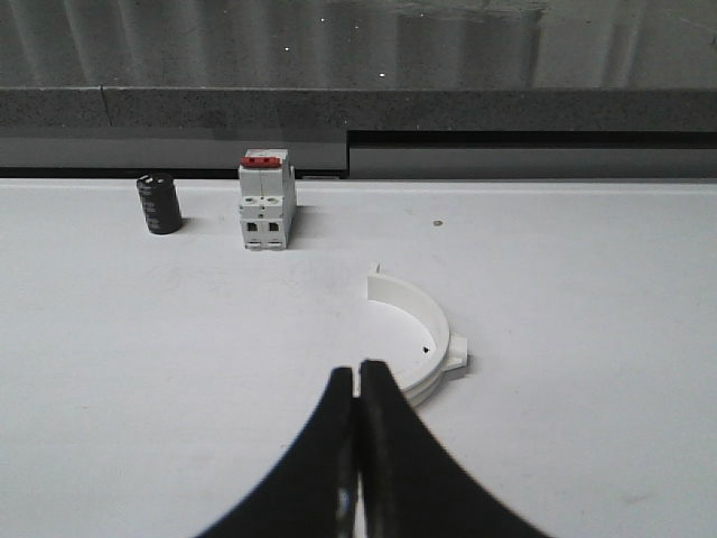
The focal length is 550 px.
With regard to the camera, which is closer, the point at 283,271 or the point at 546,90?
the point at 283,271

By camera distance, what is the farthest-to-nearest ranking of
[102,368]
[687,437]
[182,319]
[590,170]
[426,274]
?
1. [590,170]
2. [426,274]
3. [182,319]
4. [102,368]
5. [687,437]

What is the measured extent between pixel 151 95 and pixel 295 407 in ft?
1.129

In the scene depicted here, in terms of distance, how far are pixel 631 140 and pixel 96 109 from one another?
20.58 inches

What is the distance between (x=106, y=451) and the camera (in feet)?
0.972

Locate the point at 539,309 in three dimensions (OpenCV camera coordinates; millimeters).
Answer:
(131, 38, 392)

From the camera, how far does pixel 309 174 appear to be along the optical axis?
1.899 ft

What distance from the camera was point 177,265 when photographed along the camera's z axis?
0.442 meters

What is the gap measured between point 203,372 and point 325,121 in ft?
0.898

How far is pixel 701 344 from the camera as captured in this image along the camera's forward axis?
1.181ft

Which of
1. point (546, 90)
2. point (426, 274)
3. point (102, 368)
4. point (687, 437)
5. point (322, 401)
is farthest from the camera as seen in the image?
point (546, 90)

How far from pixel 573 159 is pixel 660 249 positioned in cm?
13.8

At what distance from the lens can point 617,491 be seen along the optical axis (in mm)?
273

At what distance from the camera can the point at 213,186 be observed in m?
0.561

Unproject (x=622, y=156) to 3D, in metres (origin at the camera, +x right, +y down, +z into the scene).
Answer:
(0.264, -0.098, 0.550)

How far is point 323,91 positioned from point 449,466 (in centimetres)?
46.7

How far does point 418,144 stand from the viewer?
1.828 ft

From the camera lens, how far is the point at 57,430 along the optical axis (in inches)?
12.13

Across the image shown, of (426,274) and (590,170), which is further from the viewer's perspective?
(590,170)

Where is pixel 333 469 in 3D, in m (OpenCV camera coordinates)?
(-0.003, 0.029, 0.076)

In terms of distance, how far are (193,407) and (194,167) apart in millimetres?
327

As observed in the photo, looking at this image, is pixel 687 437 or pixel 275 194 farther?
pixel 275 194

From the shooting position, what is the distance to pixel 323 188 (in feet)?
1.816
